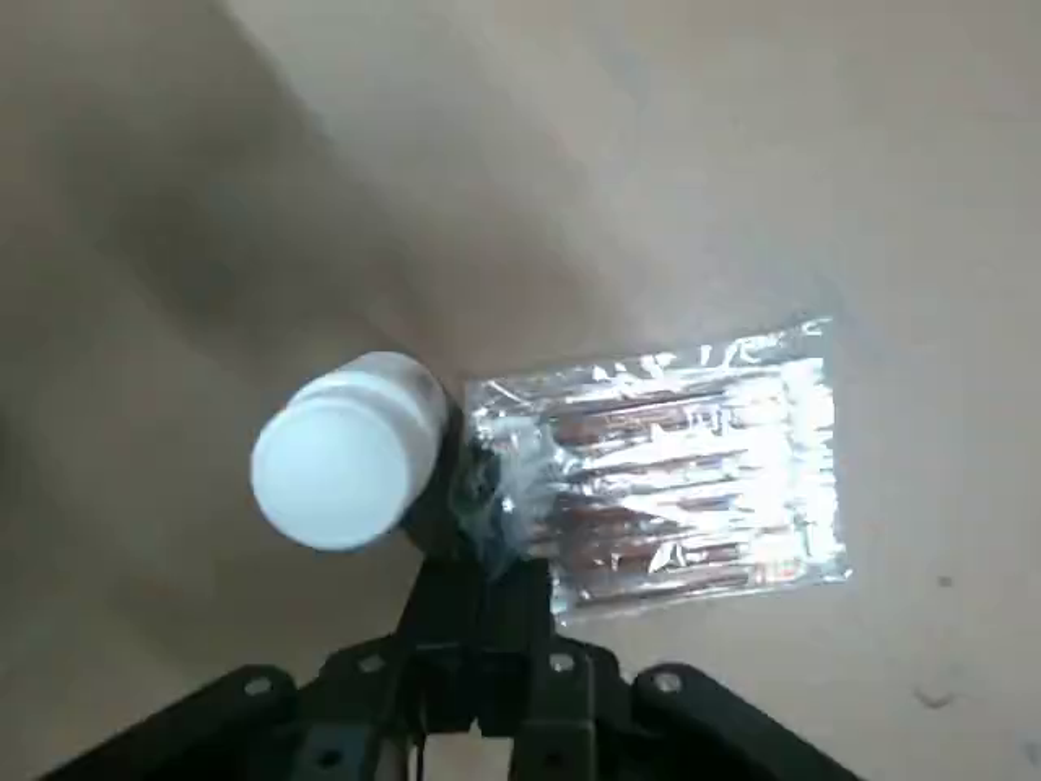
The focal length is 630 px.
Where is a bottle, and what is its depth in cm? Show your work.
Location: (345, 459)
Edges: (296, 395), (410, 504)
Span in pixels = √((410 − 296)² + (504 − 395)²) = 158 px
Actual span ≈ 2.8 cm
Depth = focal length × actual span / span in pixels = 630 × 2.8 / 158 = 11.2 cm
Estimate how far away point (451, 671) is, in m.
0.106
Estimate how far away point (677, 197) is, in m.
0.159
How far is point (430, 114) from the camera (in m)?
0.155
